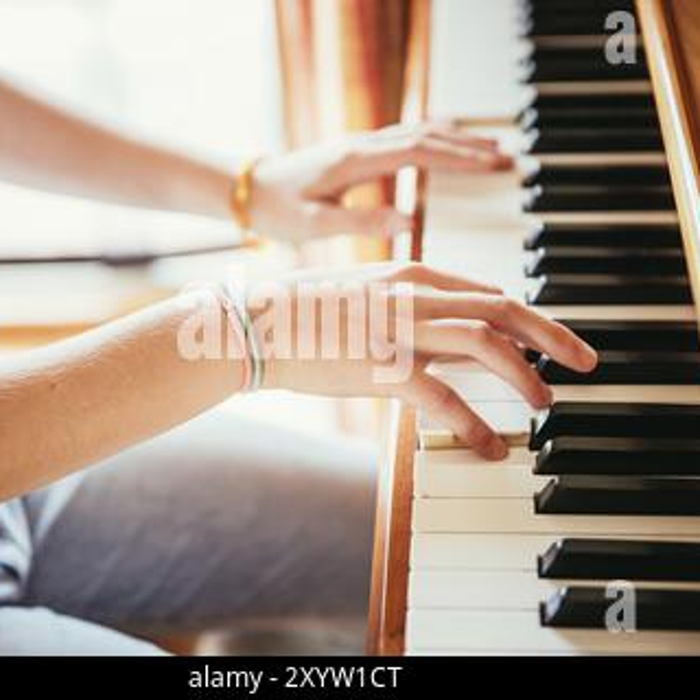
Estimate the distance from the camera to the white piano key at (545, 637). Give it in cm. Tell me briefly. 60.5 cm, roughly.
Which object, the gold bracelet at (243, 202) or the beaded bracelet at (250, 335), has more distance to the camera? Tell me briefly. The farther one is the gold bracelet.
